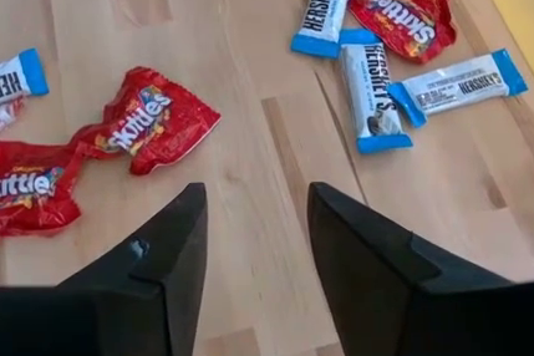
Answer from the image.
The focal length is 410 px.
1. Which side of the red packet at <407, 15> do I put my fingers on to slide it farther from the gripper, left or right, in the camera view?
Left
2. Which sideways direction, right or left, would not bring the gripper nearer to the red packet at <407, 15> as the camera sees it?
Left
